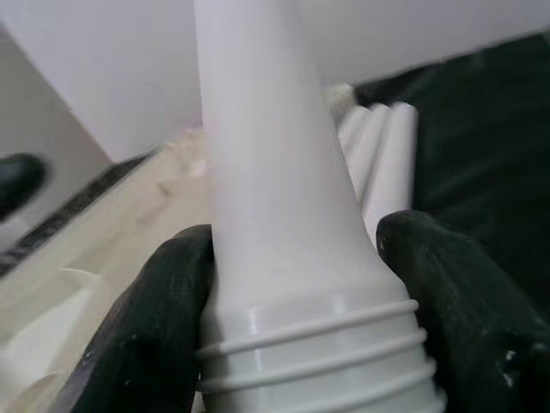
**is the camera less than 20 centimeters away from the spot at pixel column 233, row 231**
Yes

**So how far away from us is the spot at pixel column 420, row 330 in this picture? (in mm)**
65 millimeters

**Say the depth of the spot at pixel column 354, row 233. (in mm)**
75 millimeters

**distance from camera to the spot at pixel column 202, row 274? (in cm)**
7.1 centimeters

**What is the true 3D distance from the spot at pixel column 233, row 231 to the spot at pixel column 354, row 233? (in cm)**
2.6 centimeters

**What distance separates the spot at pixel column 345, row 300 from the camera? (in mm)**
61 millimeters

